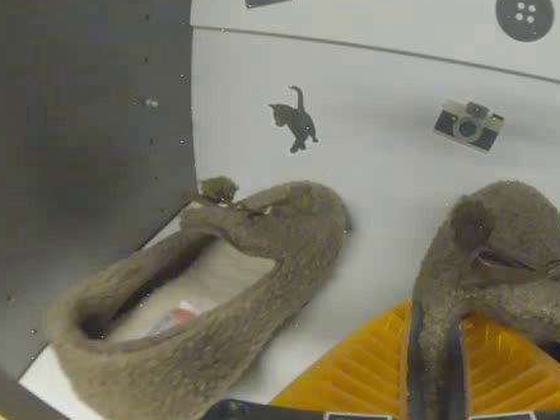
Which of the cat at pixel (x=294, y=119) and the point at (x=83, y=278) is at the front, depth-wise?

The closer one is the point at (x=83, y=278).

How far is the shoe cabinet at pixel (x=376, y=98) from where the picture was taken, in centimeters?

About 25.9 centimeters.

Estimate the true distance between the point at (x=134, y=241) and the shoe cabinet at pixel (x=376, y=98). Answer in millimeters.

Somewhere around 208 millimeters.

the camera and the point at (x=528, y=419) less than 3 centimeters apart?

no

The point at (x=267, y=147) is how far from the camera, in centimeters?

The point at (x=267, y=147) sits about 31.3 centimeters away.

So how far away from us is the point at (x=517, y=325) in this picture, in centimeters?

Roughly 11.6 centimeters from the viewpoint.

